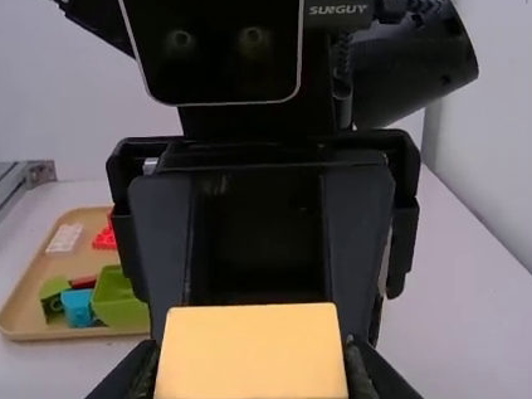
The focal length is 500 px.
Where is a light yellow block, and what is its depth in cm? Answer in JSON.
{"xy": [250, 392], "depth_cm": 8.0}
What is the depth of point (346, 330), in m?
0.109
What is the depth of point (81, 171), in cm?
83.9
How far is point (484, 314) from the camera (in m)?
0.494
